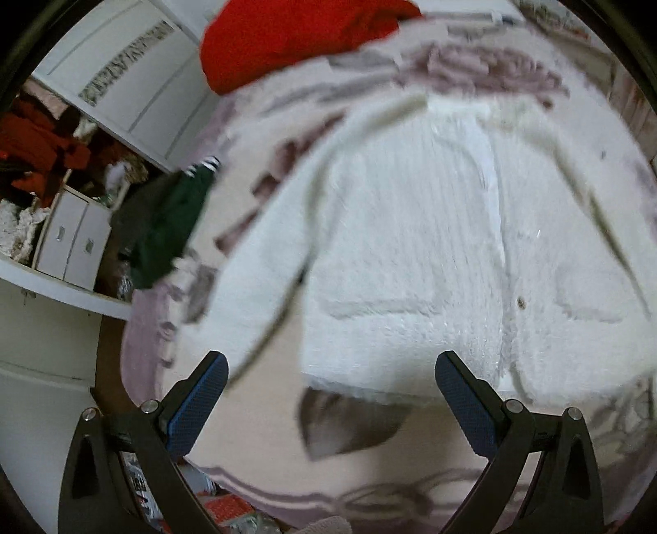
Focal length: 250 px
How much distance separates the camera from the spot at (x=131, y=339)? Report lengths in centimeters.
Approx. 53.8 centimeters.
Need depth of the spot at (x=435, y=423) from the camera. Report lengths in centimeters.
Approx. 23.1 centimeters.
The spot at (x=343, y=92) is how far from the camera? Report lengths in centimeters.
Approx. 47.0 centimeters.
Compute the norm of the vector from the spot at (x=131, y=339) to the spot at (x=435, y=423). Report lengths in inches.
Approx. 29.8 inches.
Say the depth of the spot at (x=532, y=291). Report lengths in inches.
Approx. 8.6 inches.
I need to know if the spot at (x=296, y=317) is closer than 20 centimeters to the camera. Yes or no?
No.
